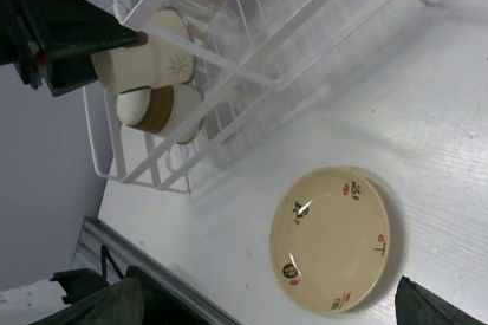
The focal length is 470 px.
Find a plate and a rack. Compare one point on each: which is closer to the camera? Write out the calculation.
Plate: at (330, 227), depth: about 49.1 cm
Rack: at (286, 36), depth: about 43.1 cm
Depths: 43.1 < 49.1
Closer to the camera: rack
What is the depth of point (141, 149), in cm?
75.6
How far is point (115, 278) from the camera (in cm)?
76.3
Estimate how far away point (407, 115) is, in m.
0.448
